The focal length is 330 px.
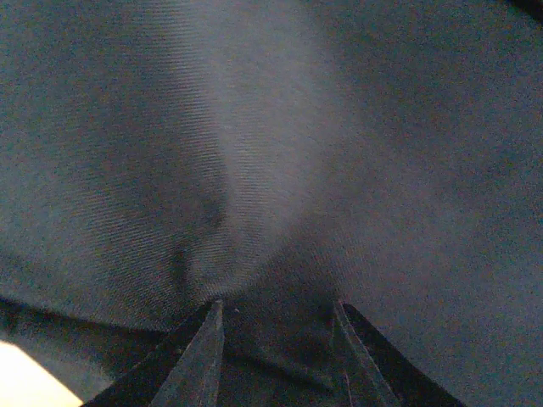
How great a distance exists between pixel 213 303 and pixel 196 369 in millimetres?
22

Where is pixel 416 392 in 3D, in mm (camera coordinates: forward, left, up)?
(51, -22, -30)

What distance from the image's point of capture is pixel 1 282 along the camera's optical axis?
91 mm

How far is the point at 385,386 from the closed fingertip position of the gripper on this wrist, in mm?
46

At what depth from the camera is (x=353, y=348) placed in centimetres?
6.8

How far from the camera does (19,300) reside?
3.68 inches

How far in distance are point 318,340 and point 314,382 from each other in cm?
1.4

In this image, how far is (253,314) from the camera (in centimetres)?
10.1

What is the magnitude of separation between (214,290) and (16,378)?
68mm

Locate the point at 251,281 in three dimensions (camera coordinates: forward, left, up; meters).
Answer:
(0.100, 0.006, -0.024)

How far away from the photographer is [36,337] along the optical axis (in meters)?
0.096

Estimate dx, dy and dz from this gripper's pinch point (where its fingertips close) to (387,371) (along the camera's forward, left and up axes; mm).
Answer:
(-38, -19, 5)

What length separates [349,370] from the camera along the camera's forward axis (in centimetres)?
7.3

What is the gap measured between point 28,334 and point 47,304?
0.42 inches

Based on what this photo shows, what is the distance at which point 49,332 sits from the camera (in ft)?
0.315

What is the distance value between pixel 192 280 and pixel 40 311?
1.75 inches

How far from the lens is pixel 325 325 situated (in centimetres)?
10.7

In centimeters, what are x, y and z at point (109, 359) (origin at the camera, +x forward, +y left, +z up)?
(9.7, 4.8, -4.6)

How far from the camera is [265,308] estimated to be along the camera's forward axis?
0.102 metres

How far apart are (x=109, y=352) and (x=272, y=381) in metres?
0.051
